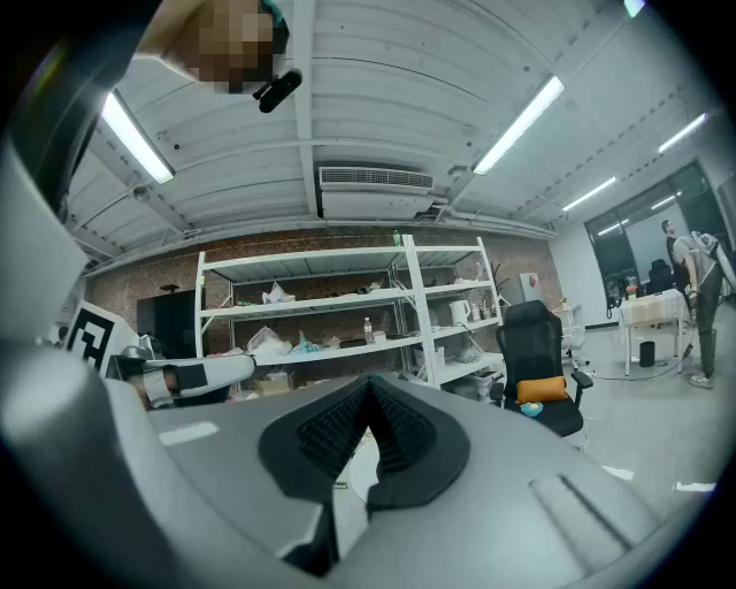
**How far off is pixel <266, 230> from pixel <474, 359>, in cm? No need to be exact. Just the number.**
287

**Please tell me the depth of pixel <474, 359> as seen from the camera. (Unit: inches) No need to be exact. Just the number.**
61

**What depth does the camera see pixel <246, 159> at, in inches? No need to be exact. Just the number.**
49

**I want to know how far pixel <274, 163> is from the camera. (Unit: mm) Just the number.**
1395

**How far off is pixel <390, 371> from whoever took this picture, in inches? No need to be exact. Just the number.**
75

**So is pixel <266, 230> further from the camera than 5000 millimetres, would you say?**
No.

